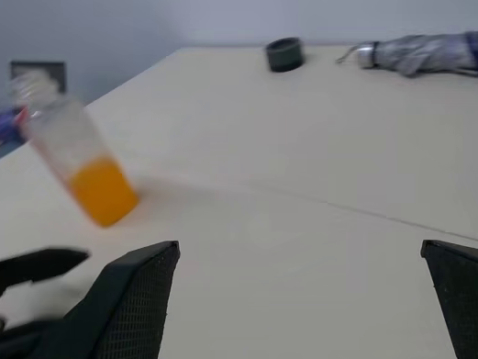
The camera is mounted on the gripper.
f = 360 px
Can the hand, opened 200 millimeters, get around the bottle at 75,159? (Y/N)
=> Y
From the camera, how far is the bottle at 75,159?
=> 36.0 centimeters
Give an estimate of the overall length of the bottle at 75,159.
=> 16.7 centimeters
